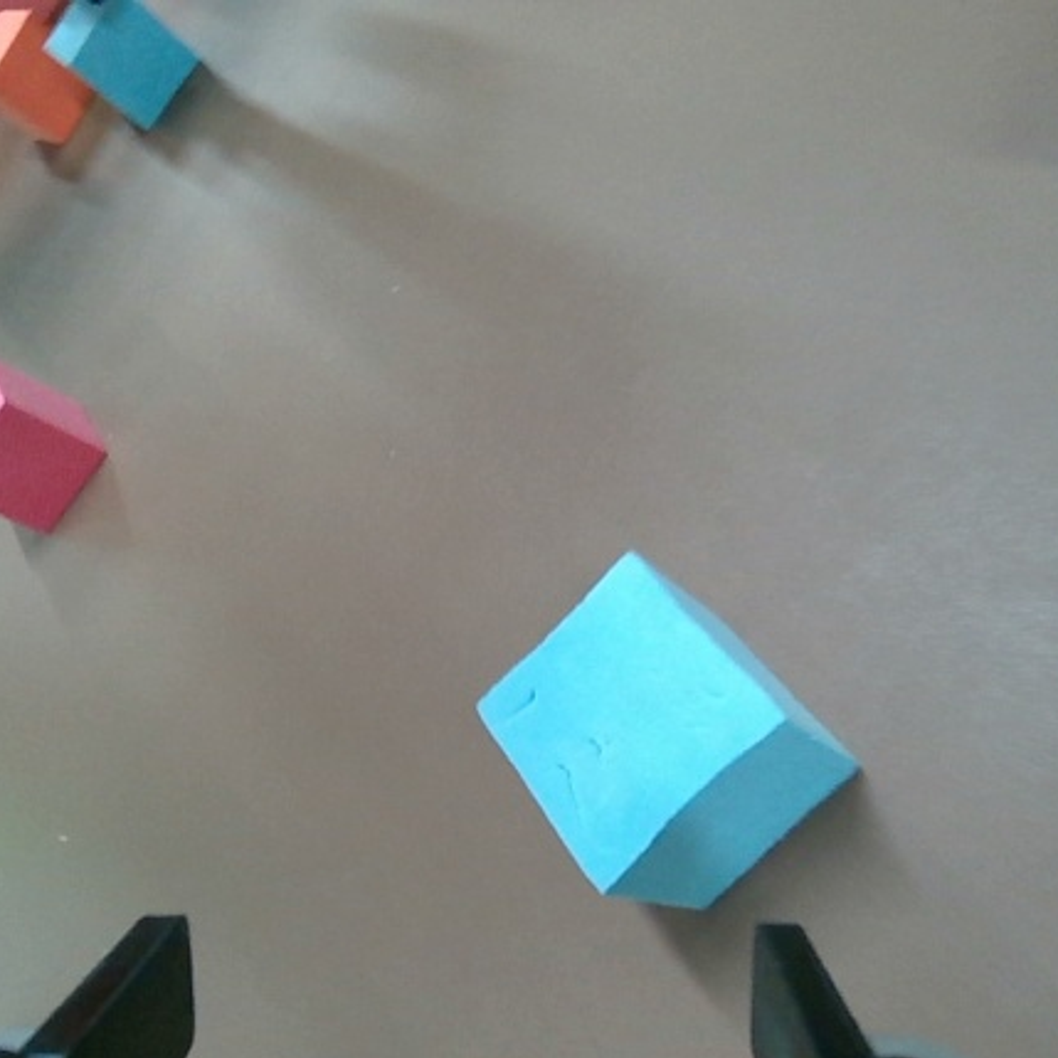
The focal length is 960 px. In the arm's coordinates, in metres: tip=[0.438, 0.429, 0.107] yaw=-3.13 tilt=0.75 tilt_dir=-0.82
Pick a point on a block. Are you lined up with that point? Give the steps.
Block: pixel (667, 753)
Where the gripper would land if it went straight down: (728, 962)
Gap right in the picture ≈ 0.015 m, ignoring height (the point only appears left of the landing spot because of the viewpoint)
Gap up in the picture ≈ 0.041 m
Picture right, in the arm's axes = (cos(yaw), sin(yaw)) = (cos(-3.13), sin(-3.13)) = (-1.000, -0.012)
Picture up, in the arm's axes = (-sin(yaw), cos(yaw)) = (0.012, -1.000)
Move = gap right × picture right + gap up × picture up = 0.015 × (-1.000, -0.012) + 0.041 × (0.012, -1.000) = (-0.015, -0.041) m
Goal = tip + move = (0.438, 0.429) + (-0.015, -0.041) = (0.423, 0.388) m
Length of the move = √((-0.015)² + (-0.041)²) = 0.044 m
Lined up (within 0.02 m)? 0.044 ≥ 0.02, so no
